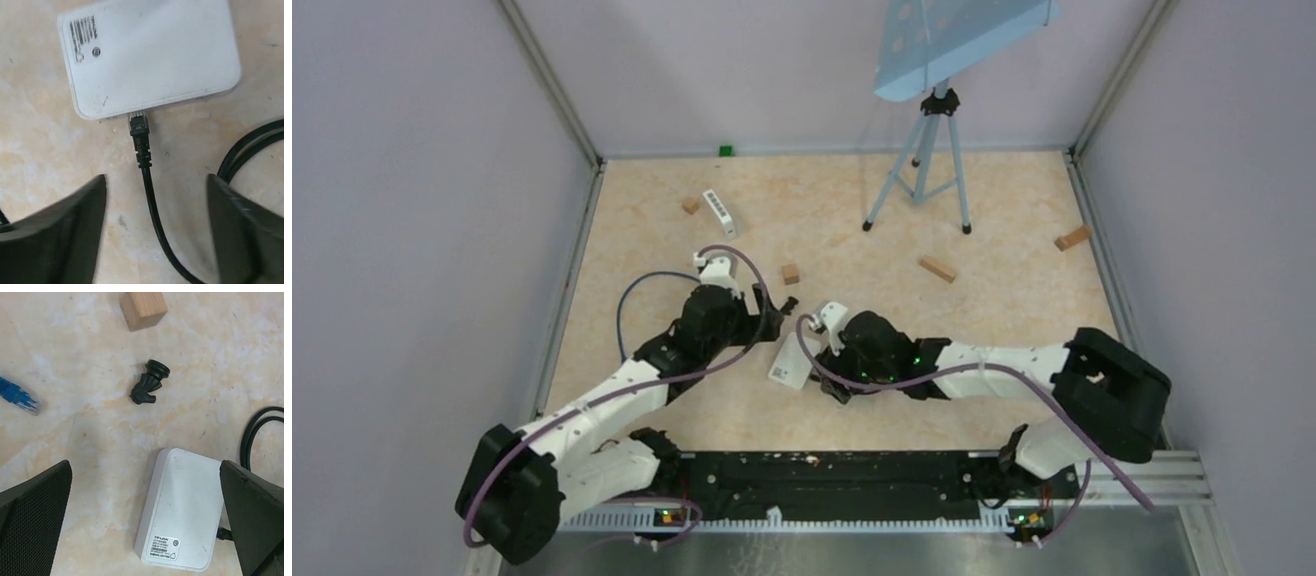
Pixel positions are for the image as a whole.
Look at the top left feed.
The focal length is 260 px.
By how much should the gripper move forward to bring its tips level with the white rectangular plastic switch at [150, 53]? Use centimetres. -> Approximately 5.8 cm.
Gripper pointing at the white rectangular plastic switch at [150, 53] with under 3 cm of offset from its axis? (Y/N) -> N.
